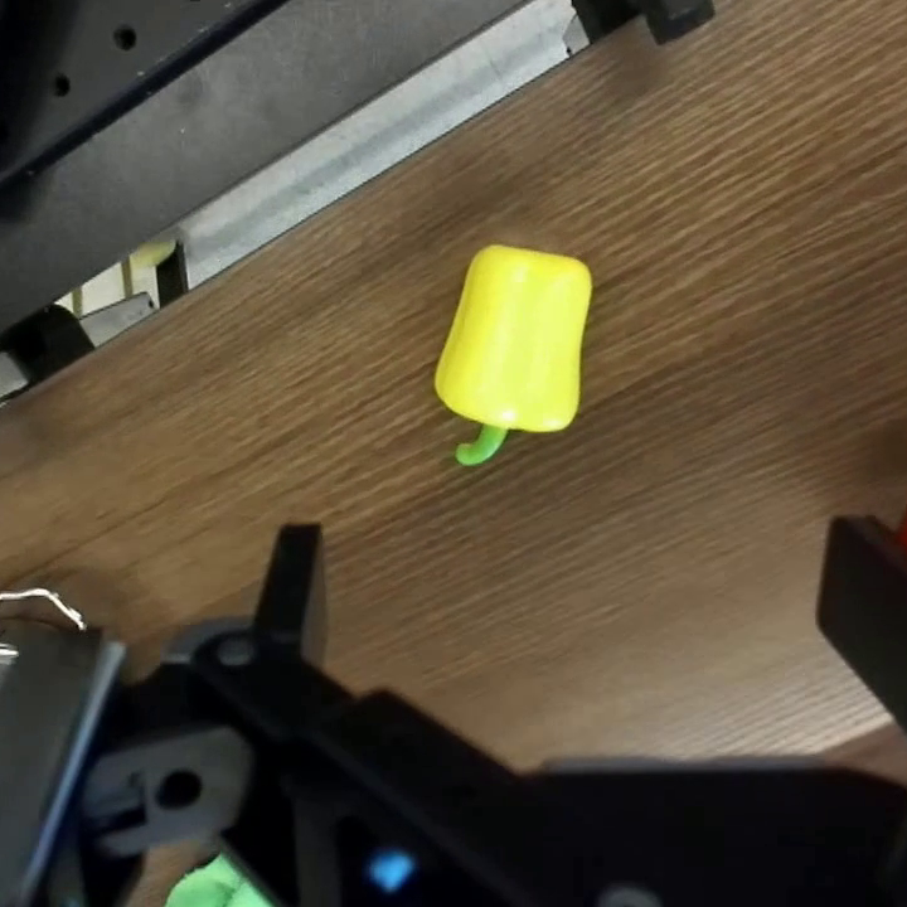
Input: Compute the real length of the yellow pepper at pixel 514,342. No need to be exact. Don't use digits.
Output: Seven centimetres.
Input: Which is closest to the camera between the yellow pepper at pixel 514,342 and the worktop at pixel 610,604?
Output: The yellow pepper.
Input: Give your best guess for how wide the yellow pepper at pixel 514,342 is. No need to be exact. Don't use digits.
Output: Five centimetres.
Input: how far between the worktop at pixel 610,604 and the yellow pepper at pixel 514,342
No need to be exact. Don't use digits.
Output: Twelve centimetres.
